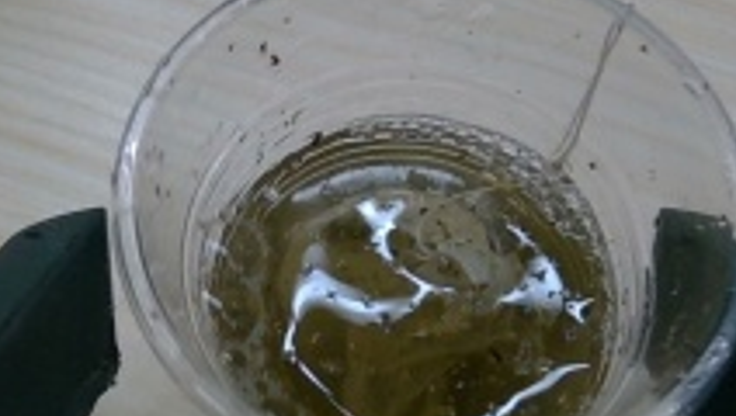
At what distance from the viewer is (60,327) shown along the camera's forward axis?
7.9cm

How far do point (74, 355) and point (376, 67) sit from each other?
0.06m

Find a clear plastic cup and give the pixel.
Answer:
[425,289]

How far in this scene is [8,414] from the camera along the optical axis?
6.8 cm

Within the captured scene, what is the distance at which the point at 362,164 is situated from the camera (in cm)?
12.0

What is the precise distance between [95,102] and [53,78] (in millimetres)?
16

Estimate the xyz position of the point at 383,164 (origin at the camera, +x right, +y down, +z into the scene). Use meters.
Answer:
(0.002, -0.007, 0.120)

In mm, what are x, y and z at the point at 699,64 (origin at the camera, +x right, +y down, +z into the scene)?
(93, -41, 220)

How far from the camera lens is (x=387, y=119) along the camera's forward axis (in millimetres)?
117

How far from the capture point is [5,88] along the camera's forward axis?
204 millimetres

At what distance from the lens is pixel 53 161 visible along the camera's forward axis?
0.19 metres

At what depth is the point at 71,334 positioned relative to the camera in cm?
8.2

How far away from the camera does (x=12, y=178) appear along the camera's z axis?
0.622ft
